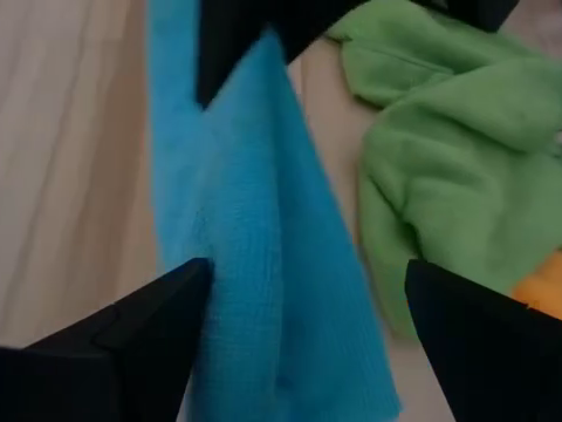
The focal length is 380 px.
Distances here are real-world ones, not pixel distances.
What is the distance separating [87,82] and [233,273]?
22.6 cm

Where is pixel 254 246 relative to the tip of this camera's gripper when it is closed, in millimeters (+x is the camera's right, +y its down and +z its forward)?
(-17, -11, -10)

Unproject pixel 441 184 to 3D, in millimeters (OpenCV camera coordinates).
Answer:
(108, -18, 253)

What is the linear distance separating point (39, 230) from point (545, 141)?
34.9cm

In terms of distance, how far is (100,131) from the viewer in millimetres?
246

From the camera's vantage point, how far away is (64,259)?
20.9 cm

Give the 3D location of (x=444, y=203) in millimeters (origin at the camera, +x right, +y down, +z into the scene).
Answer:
(105, -5, 243)

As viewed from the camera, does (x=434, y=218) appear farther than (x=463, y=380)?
Yes

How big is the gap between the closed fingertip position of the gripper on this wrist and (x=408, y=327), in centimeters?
13.9

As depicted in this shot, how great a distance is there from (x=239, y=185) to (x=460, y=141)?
0.700 feet

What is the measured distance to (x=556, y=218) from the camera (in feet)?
0.85

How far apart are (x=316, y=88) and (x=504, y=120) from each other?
5.52 inches

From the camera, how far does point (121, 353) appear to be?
0.190ft

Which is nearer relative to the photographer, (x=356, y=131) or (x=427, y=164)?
(x=427, y=164)

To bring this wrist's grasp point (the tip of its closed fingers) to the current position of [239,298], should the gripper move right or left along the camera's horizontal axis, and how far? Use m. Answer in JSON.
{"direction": "left", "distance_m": 0.020}

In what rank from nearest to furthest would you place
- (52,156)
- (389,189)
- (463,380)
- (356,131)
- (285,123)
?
(463,380), (285,123), (52,156), (389,189), (356,131)

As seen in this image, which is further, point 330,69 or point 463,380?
point 330,69

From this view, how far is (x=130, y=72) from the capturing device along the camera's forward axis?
270 millimetres

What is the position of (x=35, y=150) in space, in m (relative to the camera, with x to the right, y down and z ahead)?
(-0.150, -0.037, 0.230)

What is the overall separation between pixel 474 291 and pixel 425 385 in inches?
6.94

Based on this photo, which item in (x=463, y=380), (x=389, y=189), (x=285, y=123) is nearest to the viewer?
(x=463, y=380)

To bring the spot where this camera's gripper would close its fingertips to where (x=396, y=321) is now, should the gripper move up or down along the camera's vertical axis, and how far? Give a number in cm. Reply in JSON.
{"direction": "down", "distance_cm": 4.6}

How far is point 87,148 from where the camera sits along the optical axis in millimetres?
239

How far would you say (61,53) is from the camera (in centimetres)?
26.3

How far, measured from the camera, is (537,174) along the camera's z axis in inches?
10.80

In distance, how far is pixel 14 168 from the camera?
0.22 metres

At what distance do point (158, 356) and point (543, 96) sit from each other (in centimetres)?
32.2
